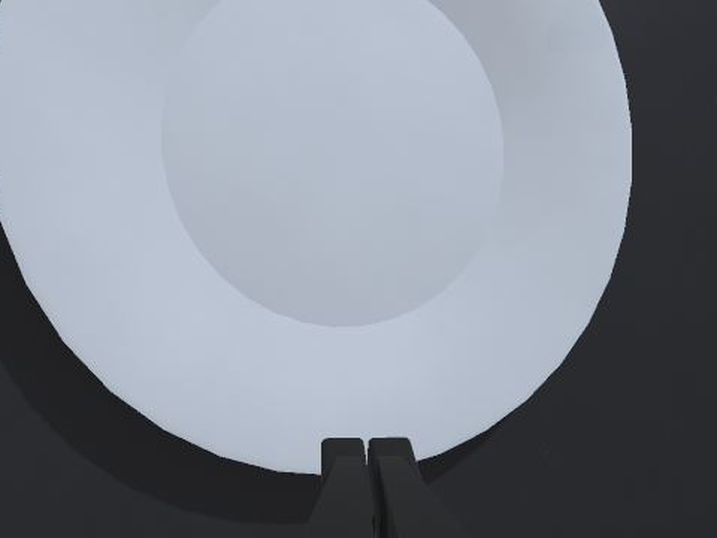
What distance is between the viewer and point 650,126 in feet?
0.96

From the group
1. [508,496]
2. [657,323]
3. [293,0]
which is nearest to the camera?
[293,0]

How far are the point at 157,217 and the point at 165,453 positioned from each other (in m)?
0.09

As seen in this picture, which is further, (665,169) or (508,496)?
(665,169)

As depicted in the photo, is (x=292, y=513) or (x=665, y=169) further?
(x=665, y=169)

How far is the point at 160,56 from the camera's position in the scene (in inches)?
8.11

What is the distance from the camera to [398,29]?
24.1 centimetres

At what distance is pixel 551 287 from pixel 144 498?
18.7cm

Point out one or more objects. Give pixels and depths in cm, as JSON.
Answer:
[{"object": "plate", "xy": [311, 206], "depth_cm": 22.8}]

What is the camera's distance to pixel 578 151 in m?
0.26

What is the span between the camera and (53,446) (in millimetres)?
200

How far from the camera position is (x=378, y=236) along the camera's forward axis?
9.40 inches

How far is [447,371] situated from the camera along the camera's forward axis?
241mm

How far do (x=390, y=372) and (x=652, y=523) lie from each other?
170 millimetres

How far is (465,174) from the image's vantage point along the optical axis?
0.25m

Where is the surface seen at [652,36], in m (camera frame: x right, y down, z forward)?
(0.144, -0.115, 0.292)

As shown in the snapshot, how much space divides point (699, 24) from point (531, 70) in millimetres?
114

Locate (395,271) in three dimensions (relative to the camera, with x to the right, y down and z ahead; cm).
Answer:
(1.5, 0.1, 24.1)
